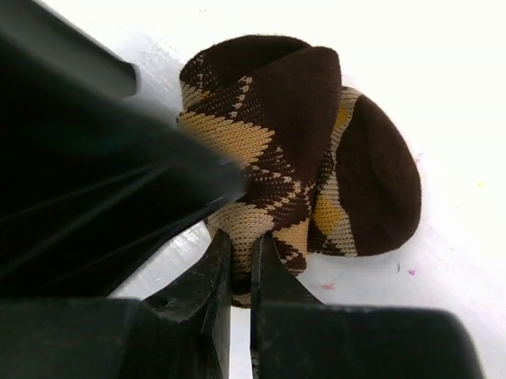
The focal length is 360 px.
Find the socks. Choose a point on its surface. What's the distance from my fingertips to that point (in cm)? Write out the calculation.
Where the fingertips would meet: pixel (245, 237), depth ≈ 14.9 cm
Socks: pixel (323, 150), depth ≈ 14.3 cm
Ahead = object depth − fingertip depth = 14.3 − 14.9 = -0.6 cm
Right of the fingertips ≈ 3.2 cm
Down from the fingertips ≈ -3.6 cm
Total distance = √(ahead² + right² + down²) = √((-0.6)² + 3.2² + (-3.6)²) = 4.9 cm
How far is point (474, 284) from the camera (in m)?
0.173
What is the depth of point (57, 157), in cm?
6.7
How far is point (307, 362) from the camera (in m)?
0.030
